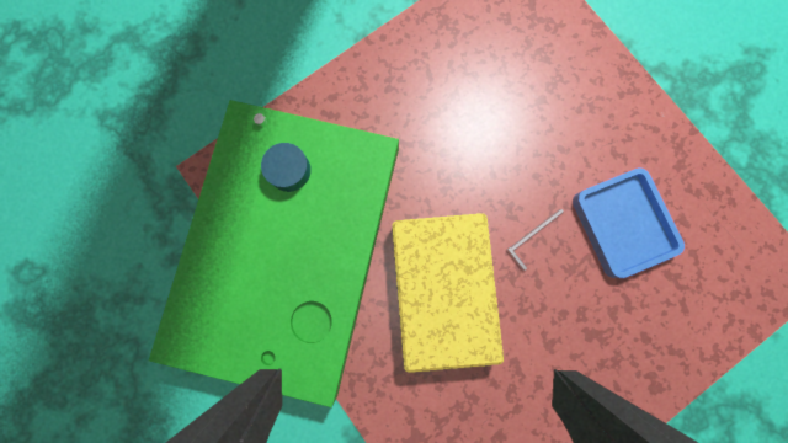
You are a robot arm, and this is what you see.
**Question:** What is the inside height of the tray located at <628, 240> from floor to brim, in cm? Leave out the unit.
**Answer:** 0.8

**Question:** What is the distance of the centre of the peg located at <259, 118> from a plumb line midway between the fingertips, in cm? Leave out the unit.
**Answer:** 18.3

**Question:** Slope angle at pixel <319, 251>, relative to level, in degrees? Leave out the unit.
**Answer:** 0

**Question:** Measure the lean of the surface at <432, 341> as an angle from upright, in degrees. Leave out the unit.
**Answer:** 90

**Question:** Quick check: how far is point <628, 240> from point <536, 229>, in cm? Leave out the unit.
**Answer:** 7.0

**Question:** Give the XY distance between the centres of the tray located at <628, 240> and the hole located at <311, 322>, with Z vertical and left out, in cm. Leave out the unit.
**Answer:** 24.4

